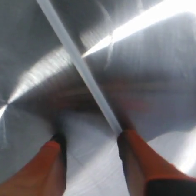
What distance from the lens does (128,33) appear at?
100 mm

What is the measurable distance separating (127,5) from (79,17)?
2.2cm

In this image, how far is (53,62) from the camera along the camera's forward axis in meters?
0.103

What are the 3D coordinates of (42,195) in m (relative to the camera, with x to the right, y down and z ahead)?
(-0.017, 0.031, 0.068)

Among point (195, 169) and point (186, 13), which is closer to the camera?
point (186, 13)

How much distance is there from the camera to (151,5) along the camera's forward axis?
0.096 metres

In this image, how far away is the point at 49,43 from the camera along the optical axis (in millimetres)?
100

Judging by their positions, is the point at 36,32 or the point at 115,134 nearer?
the point at 36,32

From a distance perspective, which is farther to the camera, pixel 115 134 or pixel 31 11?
pixel 115 134

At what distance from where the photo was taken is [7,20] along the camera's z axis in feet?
0.312

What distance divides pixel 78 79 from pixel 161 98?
0.045 meters

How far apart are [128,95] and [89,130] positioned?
0.029 metres

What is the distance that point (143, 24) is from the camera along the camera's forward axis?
98 millimetres

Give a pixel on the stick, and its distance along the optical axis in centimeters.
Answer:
(75,61), 10.3 centimeters

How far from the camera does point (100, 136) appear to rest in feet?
0.396

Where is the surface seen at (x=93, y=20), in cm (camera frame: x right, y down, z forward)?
(-0.2, -3.5, 9.7)

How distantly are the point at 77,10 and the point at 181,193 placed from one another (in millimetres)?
80

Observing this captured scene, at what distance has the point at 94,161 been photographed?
12.7 centimetres
